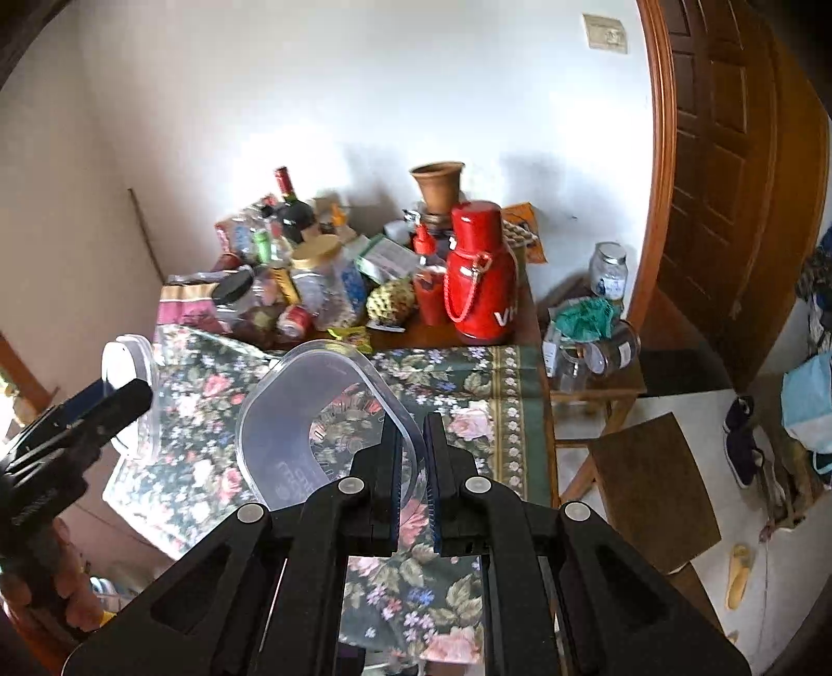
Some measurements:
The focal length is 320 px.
Set the gripper width for the red thermos at (481, 276): how wide is it? Answer: 3.6 inches
Which one is deeper in the image, the clay vase at (437, 187) or the wine bottle at (291, 203)? Answer: the wine bottle
Work out whether the red thermos at (481, 276) or the low stool at (650, 484) is the more distant one. Answer: the low stool
